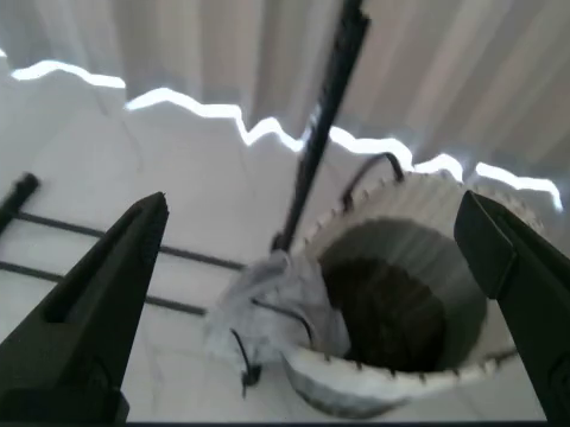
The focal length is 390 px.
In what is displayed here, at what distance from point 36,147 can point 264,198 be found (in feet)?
2.301

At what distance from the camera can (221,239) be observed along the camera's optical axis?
1.062 metres

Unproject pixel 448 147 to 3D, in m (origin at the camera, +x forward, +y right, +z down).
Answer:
(1.328, 0.563, -0.228)

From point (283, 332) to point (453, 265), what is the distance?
0.503m

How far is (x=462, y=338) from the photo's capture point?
29.55 inches

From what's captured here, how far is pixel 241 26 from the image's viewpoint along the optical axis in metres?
1.131

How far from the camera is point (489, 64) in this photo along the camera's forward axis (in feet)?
3.496

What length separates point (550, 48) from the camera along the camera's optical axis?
100.1cm

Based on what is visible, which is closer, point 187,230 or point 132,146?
point 187,230

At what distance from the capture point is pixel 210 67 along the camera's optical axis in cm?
123.5

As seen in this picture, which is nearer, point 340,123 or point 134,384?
point 134,384

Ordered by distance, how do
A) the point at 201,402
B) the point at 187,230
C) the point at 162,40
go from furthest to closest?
the point at 162,40 → the point at 187,230 → the point at 201,402

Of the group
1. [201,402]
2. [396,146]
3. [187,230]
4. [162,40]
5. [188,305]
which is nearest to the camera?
[201,402]

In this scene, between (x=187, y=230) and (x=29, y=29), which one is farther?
(x=29, y=29)

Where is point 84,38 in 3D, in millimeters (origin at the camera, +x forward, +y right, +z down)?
(1240, -652, -571)

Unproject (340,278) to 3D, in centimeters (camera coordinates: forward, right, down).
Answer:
(91.4, 13.0, 15.3)

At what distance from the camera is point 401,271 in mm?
909

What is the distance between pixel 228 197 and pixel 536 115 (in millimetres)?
974

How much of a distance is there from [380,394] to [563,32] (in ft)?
3.308

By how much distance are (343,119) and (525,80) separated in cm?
53.8

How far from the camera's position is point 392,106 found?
1.260 metres

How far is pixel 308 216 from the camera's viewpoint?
1157 millimetres

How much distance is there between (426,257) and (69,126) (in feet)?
3.689
